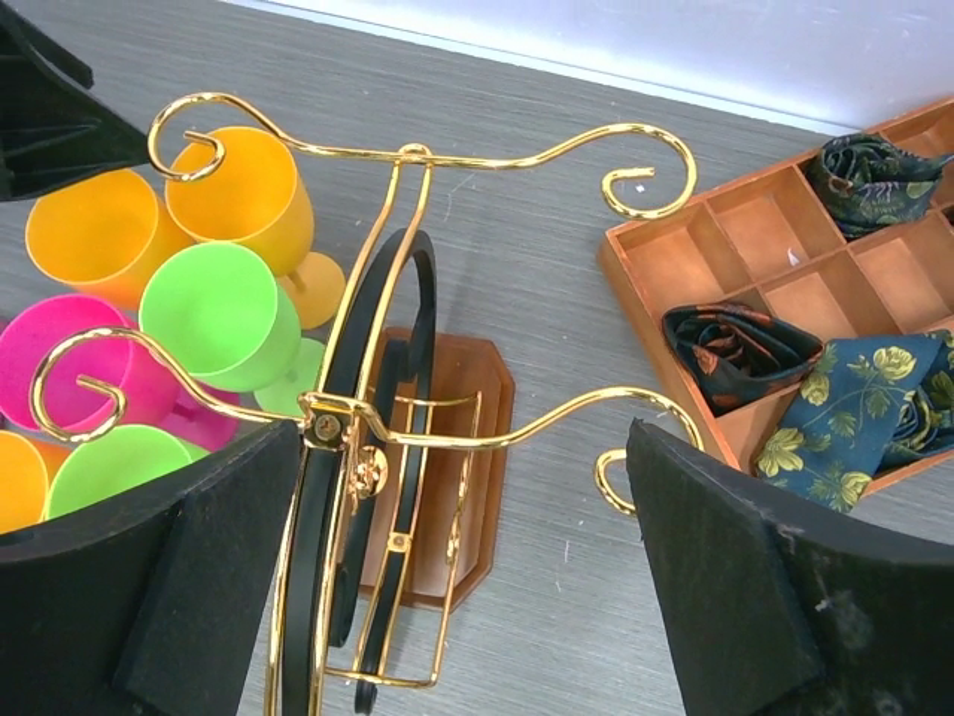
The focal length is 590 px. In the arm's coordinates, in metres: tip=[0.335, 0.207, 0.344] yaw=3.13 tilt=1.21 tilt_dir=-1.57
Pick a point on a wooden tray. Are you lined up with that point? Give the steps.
Wooden tray: pixel (731, 246)
Going straight down, the gripper lands at: (480, 525)
Gap right in the picture ≈ 0.205 m
Gap up in the picture ≈ 0.212 m
Picture right, in the arm's axes = (cos(yaw), sin(yaw)) = (cos(3.13), sin(3.13)) = (-1.000, 0.012)
Picture up, in the arm's axes = (-sin(yaw), cos(yaw)) = (-0.012, -1.000)
Move = gap right × picture right + gap up × picture up = 0.205 × (-1.000, 0.012) + 0.212 × (-0.012, -1.000) = (-0.208, -0.210) m
Target = tip + move = (0.335, 0.207) + (-0.208, -0.210) = (0.127, -0.003) m
Distance to move = √((-0.208)² + (-0.210)²) = 0.296 m
Lined up (within 0.02 m)? 0.296 ≥ 0.02, so no
